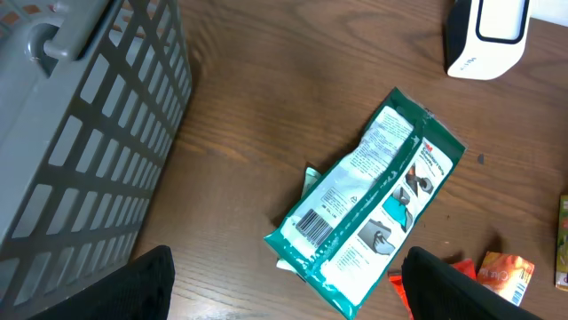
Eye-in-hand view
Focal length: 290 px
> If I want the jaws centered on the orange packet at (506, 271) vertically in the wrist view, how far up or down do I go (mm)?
down 204 millimetres
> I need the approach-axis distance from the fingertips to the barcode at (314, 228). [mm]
roughly 198 millimetres
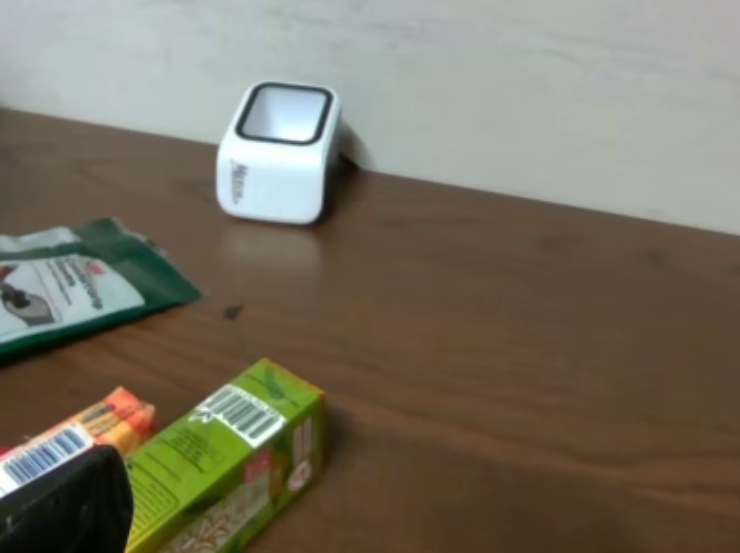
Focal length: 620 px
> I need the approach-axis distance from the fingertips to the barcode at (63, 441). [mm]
roughly 108 millimetres
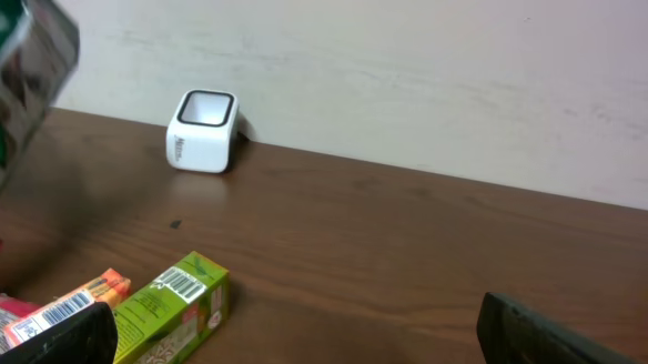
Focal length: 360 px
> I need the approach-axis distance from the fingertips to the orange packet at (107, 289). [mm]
roughly 122 millimetres
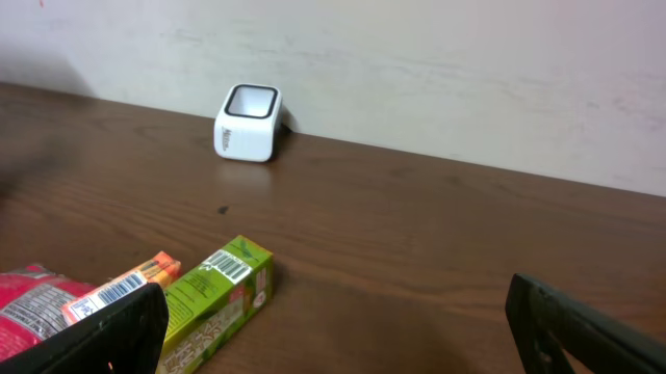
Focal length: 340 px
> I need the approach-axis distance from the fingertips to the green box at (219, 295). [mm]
roughly 103 millimetres
